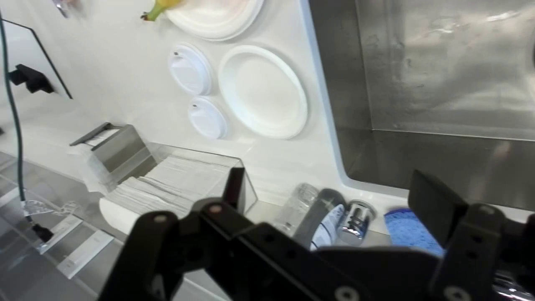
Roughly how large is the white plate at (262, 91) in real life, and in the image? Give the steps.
Actual size ≈ 15.2 cm
Opposite edges: (225, 54), (301, 130)
Apparent size = √((301 − 225)² + (130 − 54)²) = 107 px
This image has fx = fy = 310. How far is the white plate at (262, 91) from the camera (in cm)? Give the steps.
Depth = focal length × actual size / apparent size = 310 × 15.2 / 107 = 44.0 cm
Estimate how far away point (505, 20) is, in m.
0.396
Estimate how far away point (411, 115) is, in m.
0.534
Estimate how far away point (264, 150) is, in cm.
54.6
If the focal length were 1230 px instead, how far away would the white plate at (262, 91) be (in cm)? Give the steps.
Depth = focal length × actual size / apparent size = 1230 × 15.2 / 107 = 174.7 cm
